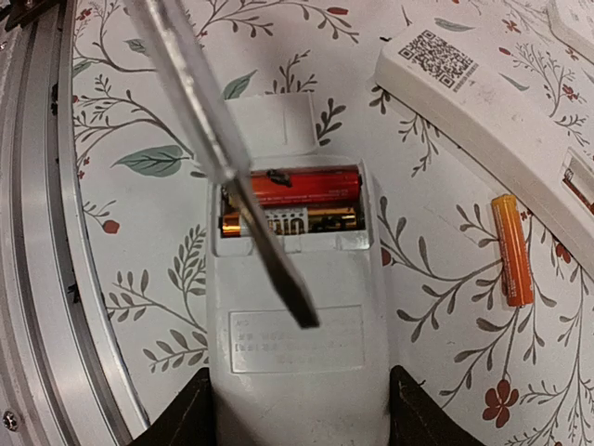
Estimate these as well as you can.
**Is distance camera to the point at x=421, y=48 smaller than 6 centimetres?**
nope

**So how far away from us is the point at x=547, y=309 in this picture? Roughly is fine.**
approx. 10 centimetres

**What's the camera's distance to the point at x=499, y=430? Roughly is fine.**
approx. 9 centimetres

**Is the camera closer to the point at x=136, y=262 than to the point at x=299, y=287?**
nope

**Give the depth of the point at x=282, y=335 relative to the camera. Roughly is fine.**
approx. 8 centimetres

